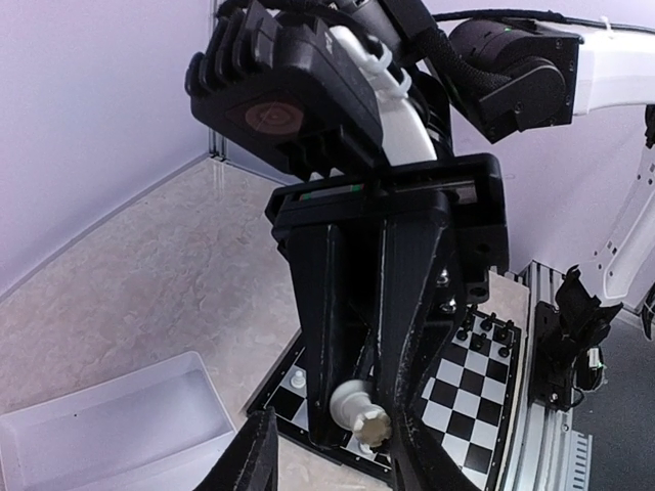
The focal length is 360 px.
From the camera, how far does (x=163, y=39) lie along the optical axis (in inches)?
20.97

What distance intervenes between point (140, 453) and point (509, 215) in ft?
2.186

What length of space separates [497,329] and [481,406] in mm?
134

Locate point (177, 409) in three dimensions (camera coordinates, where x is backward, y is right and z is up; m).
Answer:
(-0.345, -0.165, -0.179)

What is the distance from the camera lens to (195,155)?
0.769 metres

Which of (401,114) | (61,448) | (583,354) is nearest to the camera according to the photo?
(401,114)

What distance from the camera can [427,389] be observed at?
390mm

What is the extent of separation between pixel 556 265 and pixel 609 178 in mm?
207

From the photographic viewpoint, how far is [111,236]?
52.8 cm

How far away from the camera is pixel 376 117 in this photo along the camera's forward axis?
0.331 ft

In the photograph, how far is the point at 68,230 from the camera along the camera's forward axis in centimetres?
51.7

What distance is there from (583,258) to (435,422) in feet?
1.530

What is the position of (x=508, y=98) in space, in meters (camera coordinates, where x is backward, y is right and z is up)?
(-0.158, 0.091, 0.075)

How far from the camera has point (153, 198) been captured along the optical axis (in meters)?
0.619

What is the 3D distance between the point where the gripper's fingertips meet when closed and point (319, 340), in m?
0.029

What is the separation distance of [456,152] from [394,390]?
1.855 ft

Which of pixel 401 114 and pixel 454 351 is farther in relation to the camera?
pixel 454 351

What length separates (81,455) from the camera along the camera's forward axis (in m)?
0.274

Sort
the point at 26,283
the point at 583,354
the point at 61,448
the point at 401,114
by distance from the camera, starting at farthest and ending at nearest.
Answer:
1. the point at 583,354
2. the point at 26,283
3. the point at 61,448
4. the point at 401,114

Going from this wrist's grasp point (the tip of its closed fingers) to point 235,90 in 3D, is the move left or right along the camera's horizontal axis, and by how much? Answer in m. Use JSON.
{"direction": "left", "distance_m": 0.022}

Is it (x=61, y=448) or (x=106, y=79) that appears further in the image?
(x=106, y=79)

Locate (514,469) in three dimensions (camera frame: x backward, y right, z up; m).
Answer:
(-0.328, 0.217, -0.261)

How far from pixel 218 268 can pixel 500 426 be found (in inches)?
17.14

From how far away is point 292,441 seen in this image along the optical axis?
339 millimetres

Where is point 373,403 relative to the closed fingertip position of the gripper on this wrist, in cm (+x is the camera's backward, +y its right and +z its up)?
(-0.4, 1.2, 0.5)

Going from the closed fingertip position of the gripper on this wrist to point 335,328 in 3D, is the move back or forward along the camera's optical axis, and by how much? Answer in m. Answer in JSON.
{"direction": "forward", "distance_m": 0.023}

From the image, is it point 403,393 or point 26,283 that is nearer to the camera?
point 403,393
